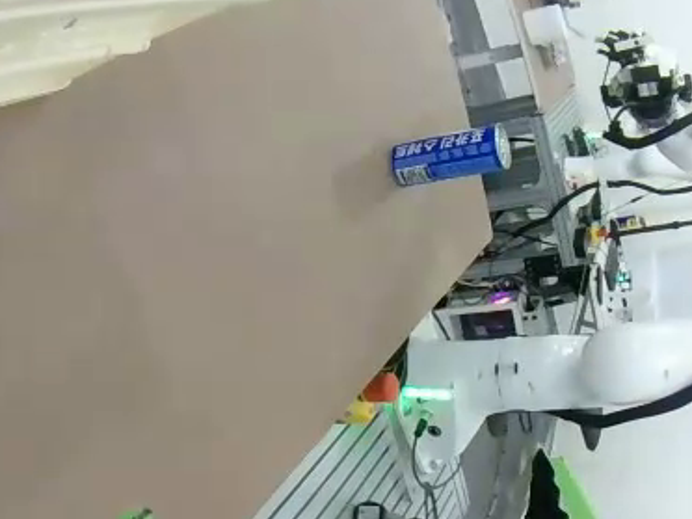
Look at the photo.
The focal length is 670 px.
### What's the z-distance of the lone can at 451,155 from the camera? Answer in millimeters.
734 mm

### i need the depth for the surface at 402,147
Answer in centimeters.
77.2 cm

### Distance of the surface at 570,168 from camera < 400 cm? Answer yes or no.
yes

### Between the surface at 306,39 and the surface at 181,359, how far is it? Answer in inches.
14.2 in

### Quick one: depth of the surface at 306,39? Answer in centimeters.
65.0 cm

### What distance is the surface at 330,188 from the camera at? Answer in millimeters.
654 mm

